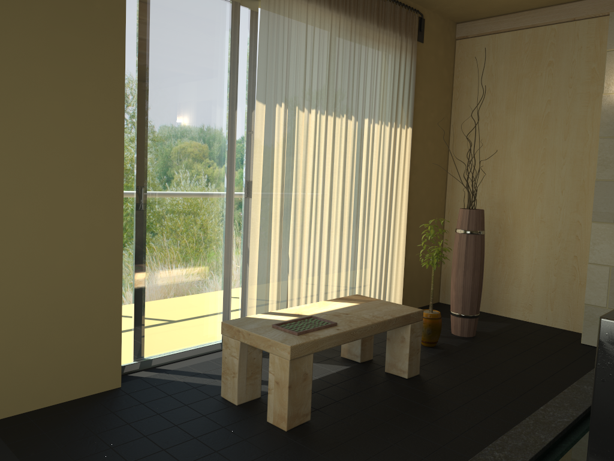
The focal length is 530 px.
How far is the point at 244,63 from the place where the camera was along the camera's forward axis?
3502mm

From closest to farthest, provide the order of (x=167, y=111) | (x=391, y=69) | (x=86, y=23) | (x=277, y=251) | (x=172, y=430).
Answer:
(x=172, y=430)
(x=86, y=23)
(x=167, y=111)
(x=277, y=251)
(x=391, y=69)

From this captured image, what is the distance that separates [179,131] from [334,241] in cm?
142

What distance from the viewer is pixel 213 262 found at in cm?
343

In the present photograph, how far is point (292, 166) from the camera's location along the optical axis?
3567mm

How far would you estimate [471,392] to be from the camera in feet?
9.77

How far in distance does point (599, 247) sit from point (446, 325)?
1.29 m

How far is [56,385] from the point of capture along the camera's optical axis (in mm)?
2607

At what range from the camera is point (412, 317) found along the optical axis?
312 cm

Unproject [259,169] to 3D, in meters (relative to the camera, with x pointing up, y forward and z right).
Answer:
(0.33, 3.36, -0.30)

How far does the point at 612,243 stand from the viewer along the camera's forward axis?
384 cm

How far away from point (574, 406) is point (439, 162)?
277cm

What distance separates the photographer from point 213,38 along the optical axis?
3280mm

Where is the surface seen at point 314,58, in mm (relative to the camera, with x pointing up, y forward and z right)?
(1119, 3634, 51)

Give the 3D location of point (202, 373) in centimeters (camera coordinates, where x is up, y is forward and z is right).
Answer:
(-88, 309, -61)

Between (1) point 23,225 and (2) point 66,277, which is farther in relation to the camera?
(2) point 66,277

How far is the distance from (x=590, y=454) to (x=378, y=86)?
303cm

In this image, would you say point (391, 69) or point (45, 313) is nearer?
point (45, 313)

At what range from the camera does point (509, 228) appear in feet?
15.4

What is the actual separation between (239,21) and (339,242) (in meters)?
1.70

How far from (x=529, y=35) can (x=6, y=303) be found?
14.3ft

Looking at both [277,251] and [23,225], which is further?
[277,251]

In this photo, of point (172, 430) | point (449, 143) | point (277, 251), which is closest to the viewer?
point (172, 430)
